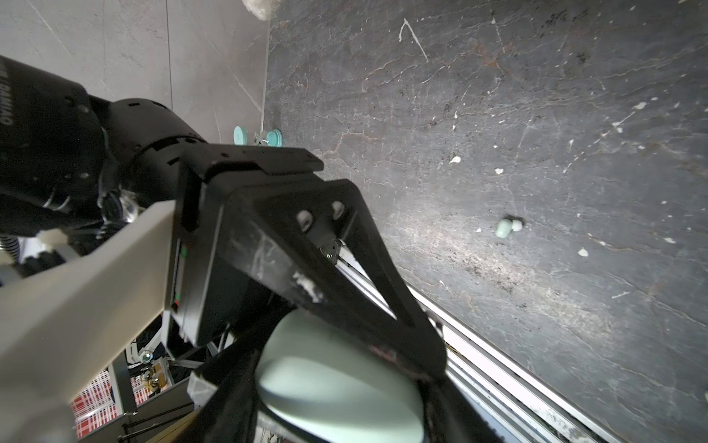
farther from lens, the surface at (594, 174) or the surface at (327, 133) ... the surface at (327, 133)
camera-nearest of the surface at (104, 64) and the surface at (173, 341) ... the surface at (173, 341)
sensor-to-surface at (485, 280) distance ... 324 mm
